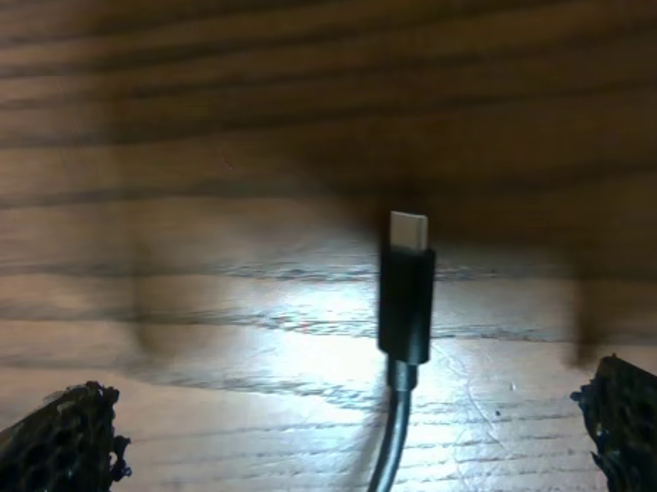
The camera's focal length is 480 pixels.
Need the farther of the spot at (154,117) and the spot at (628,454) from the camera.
The spot at (154,117) is more distant.
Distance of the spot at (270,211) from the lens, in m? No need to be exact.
Around 0.10 m.
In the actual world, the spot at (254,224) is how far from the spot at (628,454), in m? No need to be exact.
Best guess: 0.08 m.
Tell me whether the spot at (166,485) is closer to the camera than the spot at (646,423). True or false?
False
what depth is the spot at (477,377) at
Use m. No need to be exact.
Its depth is about 0.11 m.
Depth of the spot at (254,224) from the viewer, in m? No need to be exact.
Approximately 0.10 m.
